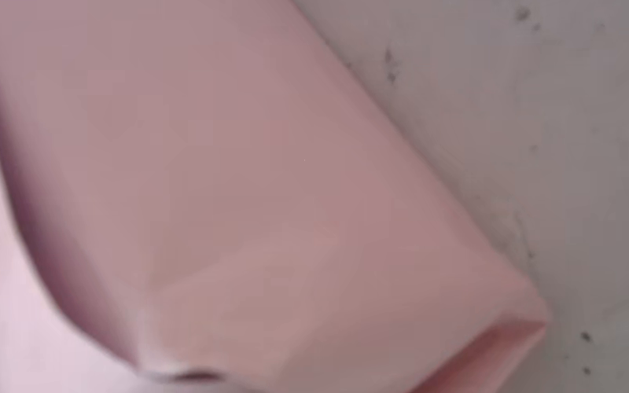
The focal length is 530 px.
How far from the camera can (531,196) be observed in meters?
0.10

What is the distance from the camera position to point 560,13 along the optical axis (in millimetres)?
93

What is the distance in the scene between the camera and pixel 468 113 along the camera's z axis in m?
0.10

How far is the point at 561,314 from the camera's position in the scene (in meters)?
0.09

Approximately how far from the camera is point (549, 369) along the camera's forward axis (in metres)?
0.10

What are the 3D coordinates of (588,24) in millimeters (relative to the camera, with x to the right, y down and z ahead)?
(41, -23, 90)

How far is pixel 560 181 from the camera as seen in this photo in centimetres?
9.3

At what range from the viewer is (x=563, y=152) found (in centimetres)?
9.3

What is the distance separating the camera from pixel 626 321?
8.7cm

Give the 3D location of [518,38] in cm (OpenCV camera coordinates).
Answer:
(3.3, -2.3, 9.7)

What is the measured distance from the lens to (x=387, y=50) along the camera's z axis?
0.375 ft
